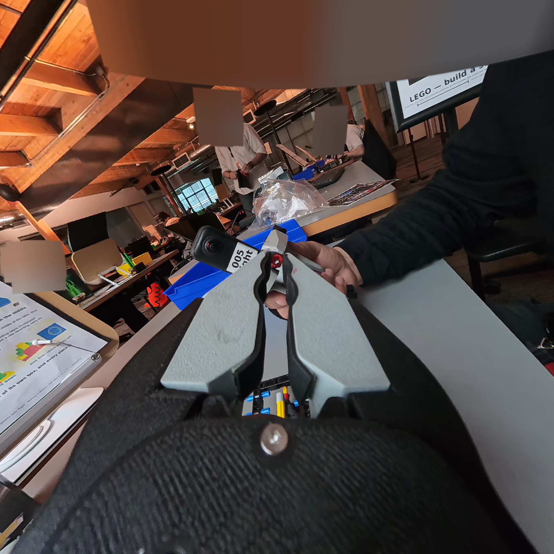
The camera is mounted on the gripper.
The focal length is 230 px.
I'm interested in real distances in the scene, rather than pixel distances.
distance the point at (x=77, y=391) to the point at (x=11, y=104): 530.9 centimeters.
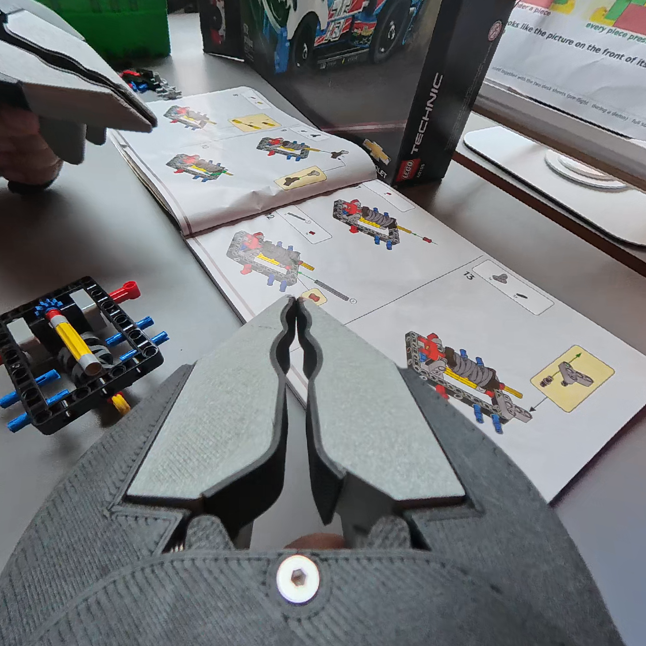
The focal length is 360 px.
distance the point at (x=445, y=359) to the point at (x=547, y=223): 20.4 centimeters.
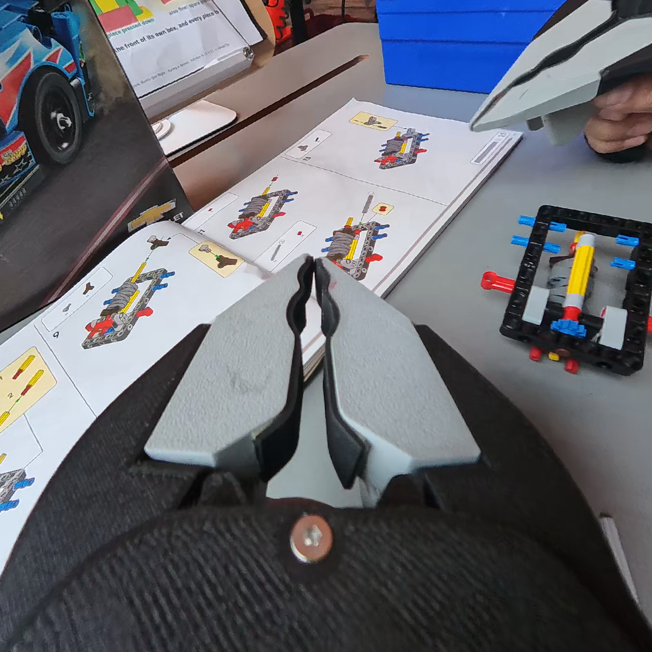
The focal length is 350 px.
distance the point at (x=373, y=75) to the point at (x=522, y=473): 53.9 centimeters.
